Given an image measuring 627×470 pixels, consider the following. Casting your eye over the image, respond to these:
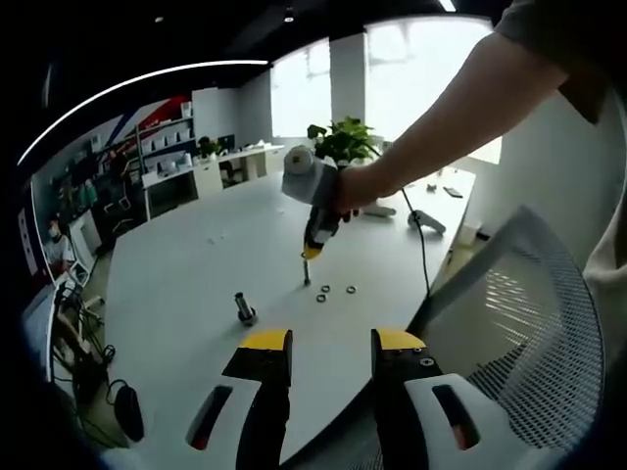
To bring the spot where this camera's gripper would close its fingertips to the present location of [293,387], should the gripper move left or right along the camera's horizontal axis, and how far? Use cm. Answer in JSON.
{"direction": "left", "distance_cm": 4.7}

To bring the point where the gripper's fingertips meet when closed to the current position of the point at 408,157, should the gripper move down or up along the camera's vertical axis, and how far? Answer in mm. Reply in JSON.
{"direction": "up", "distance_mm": 145}

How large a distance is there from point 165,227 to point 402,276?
0.93 meters

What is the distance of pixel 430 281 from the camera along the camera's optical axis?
0.41 metres

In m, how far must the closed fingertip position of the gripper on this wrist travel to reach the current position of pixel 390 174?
0.19

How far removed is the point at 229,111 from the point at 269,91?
67.36 inches

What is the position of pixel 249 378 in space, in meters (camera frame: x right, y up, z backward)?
(-0.031, -0.056, -0.065)

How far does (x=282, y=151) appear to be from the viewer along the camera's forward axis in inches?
128.00

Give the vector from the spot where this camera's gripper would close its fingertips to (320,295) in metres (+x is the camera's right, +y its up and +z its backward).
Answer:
(-0.012, -0.059, -0.271)

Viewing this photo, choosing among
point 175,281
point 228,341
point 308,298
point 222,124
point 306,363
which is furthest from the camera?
point 222,124

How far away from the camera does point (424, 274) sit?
421mm

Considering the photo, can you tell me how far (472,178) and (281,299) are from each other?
1.63 metres

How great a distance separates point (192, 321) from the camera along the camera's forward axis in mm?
325

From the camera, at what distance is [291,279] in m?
0.44

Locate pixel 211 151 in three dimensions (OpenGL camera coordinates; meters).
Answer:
(-1.918, 1.437, -2.796)

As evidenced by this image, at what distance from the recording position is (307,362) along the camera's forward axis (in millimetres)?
273

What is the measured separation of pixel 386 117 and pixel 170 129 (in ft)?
16.74

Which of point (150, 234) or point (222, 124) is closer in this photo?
point (150, 234)

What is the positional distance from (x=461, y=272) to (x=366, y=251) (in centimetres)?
26.4

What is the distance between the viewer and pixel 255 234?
0.62 metres

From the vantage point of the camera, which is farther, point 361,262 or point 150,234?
point 150,234

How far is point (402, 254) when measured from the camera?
0.51 m

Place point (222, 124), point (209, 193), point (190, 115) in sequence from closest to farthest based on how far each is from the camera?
point (209, 193)
point (190, 115)
point (222, 124)

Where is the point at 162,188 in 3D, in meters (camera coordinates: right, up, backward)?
(-3.823, 1.163, -3.547)

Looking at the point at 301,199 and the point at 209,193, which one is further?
the point at 209,193

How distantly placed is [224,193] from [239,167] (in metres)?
3.30

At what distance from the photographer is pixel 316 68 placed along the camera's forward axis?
2.71 metres
